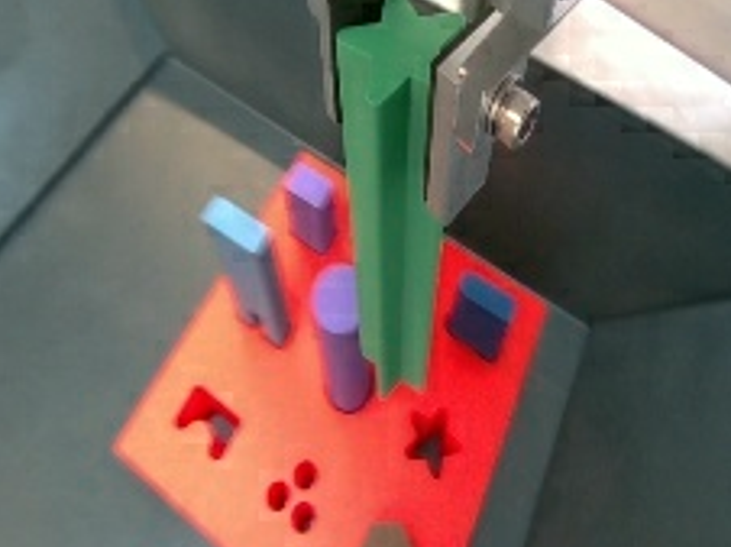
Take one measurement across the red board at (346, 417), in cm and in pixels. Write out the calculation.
Physical size: about 23.0 cm
Endpoints: (195, 321), (481, 503)
Apparent size = sqrt((481 - 195)^2 + (503 - 321)^2) = 339 px
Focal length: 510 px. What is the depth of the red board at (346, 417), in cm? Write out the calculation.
Distance from the camera = focal length * physical size / apparent size = 510 * 23.0 / 339 = 34.6 cm
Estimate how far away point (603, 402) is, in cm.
38.5
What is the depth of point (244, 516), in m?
0.33
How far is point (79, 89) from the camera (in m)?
0.51
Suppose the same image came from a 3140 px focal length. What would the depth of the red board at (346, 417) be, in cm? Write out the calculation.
Distance from the camera = focal length * physical size / apparent size = 3140 * 23.0 / 339 = 213.0 cm
